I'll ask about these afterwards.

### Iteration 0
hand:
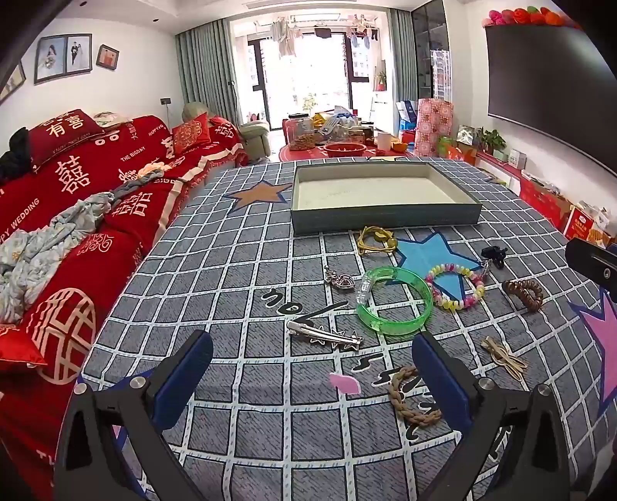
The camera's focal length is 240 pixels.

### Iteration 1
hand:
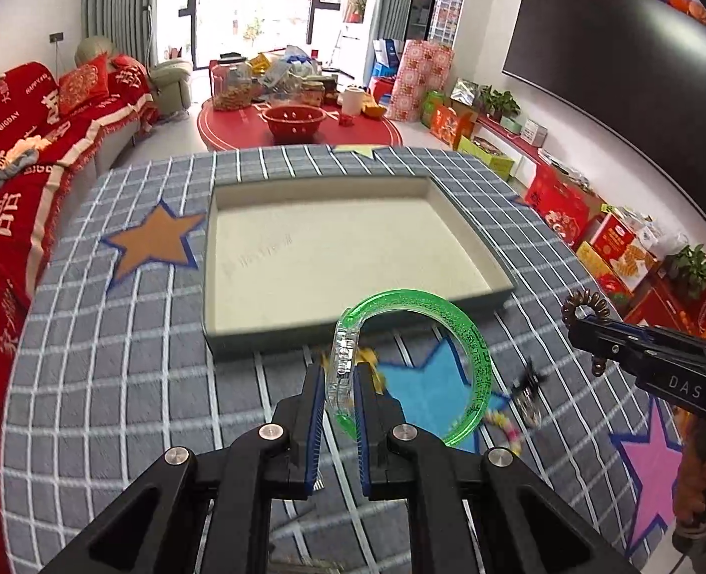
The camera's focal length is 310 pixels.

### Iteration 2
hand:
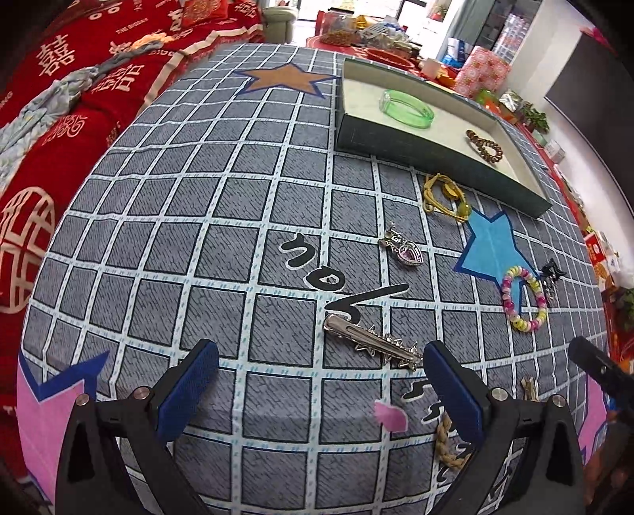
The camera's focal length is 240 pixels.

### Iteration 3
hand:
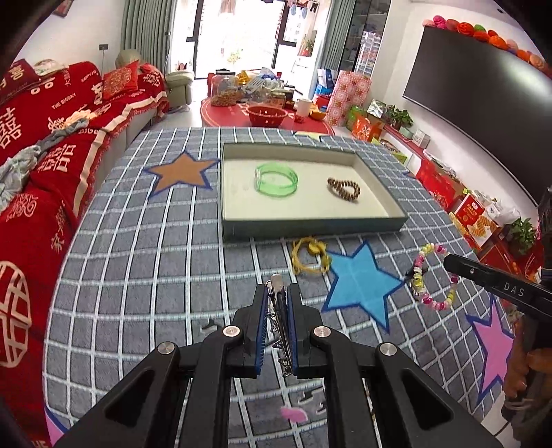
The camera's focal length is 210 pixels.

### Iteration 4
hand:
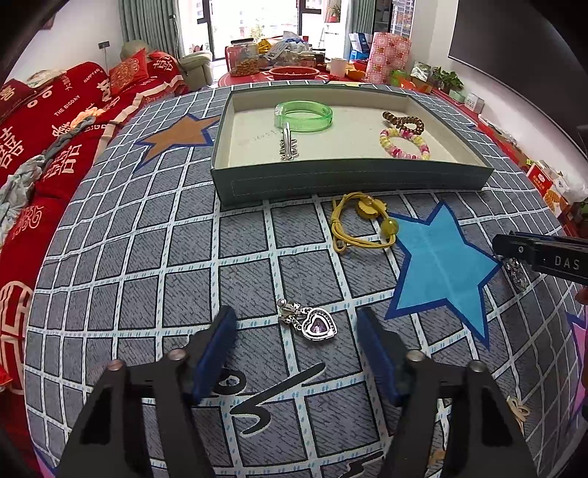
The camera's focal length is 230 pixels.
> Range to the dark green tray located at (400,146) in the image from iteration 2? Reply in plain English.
7 in.
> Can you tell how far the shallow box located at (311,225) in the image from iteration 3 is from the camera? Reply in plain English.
That's 10 in.
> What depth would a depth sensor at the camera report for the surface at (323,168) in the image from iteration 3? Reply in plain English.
I'd say 16 in.
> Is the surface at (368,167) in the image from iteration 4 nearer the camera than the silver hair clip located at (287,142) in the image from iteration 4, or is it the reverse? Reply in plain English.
It's the surface at (368,167) in the image from iteration 4.
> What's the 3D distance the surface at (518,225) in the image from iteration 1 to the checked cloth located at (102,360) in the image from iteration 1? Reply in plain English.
approx 22 in
